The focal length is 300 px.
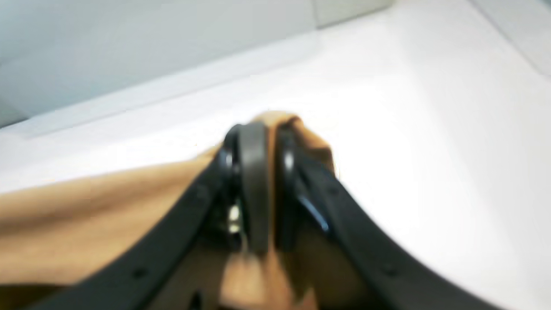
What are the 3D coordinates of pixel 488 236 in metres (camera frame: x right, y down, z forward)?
(0.157, 0.060, 0.224)

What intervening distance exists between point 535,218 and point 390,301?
0.244m

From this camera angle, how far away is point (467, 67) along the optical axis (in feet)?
1.139

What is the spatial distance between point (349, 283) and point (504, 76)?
0.358 metres

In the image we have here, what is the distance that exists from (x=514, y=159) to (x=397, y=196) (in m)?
0.100

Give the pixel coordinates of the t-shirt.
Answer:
[51, 223]

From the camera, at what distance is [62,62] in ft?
1.636

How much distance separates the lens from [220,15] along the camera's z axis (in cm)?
46.0

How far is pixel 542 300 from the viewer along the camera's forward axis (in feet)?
0.621

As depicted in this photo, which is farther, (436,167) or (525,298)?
(436,167)

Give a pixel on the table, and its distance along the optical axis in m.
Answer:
(440, 162), 0.278 m

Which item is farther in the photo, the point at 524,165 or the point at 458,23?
the point at 458,23

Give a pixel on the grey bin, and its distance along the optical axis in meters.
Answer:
[107,35], 0.469 meters

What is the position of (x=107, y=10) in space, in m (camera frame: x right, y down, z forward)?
(-0.244, -0.210, 0.443)

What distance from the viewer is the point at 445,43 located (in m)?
0.385

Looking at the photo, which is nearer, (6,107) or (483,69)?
(483,69)

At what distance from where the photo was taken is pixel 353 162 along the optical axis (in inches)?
12.05

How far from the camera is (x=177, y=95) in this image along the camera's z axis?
49.3 cm

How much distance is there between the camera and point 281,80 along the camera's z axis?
1.423 ft

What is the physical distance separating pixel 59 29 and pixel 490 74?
0.581 m
